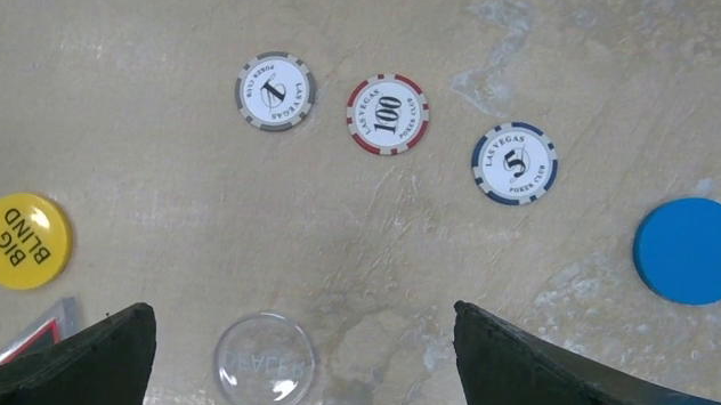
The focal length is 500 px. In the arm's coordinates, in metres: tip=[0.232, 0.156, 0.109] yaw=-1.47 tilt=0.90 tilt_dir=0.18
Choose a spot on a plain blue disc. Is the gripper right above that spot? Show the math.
Plain blue disc: pixel (693, 242)
Where the gripper would land: (327, 302)
Gap right in the picture ≈ 0.172 m
Gap up in the picture ≈ 0.028 m
Picture right, in the arm's axes = (cos(yaw), sin(yaw)) = (cos(-1.47), sin(-1.47)) = (0.101, -0.995)
Picture up, in the arm's axes = (-sin(yaw), cos(yaw)) = (0.995, 0.101)
Move = gap right × picture right + gap up × picture up = 0.172 × (0.101, -0.995) + 0.028 × (0.995, 0.101) = (0.045, -0.168) m
Goal = tip + move = (0.232, 0.156) + (0.045, -0.168) = (0.277, -0.012) m
Length of the move = √(0.045² + (-0.168)²) = 0.174 m
Lined up (within 0.02 m)? 0.174 ≥ 0.02, so no
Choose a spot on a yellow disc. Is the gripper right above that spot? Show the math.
Yellow disc: pixel (24, 240)
Where the gripper would land: (327, 302)
Gap right in the picture ≈ -0.155 m
Gap up in the picture ≈ 0.032 m
Picture right, in the arm's axes = (cos(yaw), sin(yaw)) = (cos(-1.47), sin(-1.47)) = (0.101, -0.995)
Picture up, in the arm's axes = (-sin(yaw), cos(yaw)) = (0.995, 0.101)
Move = gap right × picture right + gap up × picture up = -0.155 × (0.101, -0.995) + 0.032 × (0.995, 0.101) = (0.016, 0.157) m
Goal = tip + move = (0.232, 0.156) + (0.016, 0.157) = (0.248, 0.313) m
Length of the move = √(0.016² + 0.157²) = 0.158 m
Lined up (within 0.02 m)? 0.158 ≥ 0.02, so no
